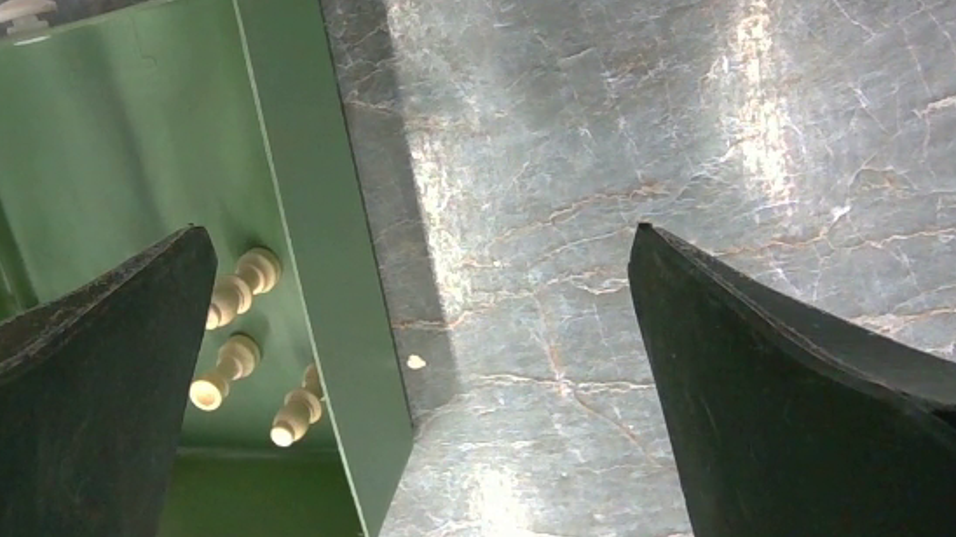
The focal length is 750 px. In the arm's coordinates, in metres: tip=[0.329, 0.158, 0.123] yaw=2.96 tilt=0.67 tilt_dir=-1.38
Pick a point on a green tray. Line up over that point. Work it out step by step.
Green tray: at (23, 152)
Going straight down, the gripper lands at: (513, 125)
Error right in the picture ≈ -0.203 m
Error up in the picture ≈ -0.021 m
Picture right, in the arm's axes = (cos(yaw), sin(yaw)) = (cos(2.96), sin(2.96)) = (-0.984, 0.181)
Picture up, in the arm's axes = (-sin(yaw), cos(yaw)) = (-0.181, -0.984)
Move = error right * picture right + error up * picture up = -0.203 * (-0.984, 0.181) + (-0.021) * (-0.181, -0.984) = (0.204, -0.016) m
New position = tip + move = (0.329, 0.158) + (0.204, -0.016) = (0.533, 0.142) m
Distance to move = sqrt(0.204^2 + (-0.016)^2) = 0.205 m
Already lined up (within 0.02 m)? 0.205 >= 0.02, so no
